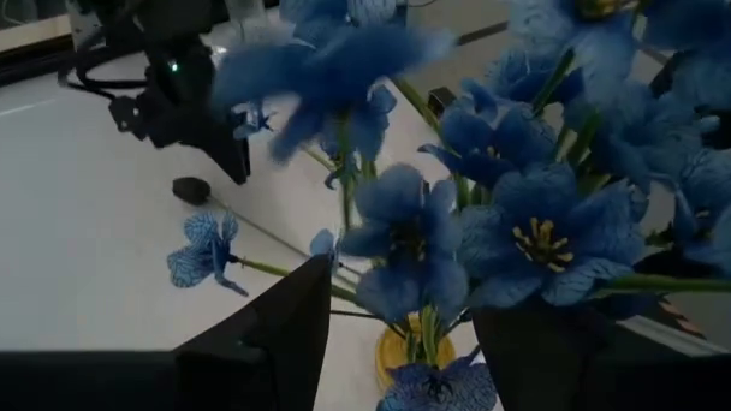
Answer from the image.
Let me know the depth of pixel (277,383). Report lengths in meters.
0.060
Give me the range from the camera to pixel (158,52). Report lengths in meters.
0.359
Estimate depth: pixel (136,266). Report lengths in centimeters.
45.6
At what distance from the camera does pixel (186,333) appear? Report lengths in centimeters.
41.2
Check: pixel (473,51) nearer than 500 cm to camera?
Yes
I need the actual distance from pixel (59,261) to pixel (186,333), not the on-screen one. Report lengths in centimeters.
19.5
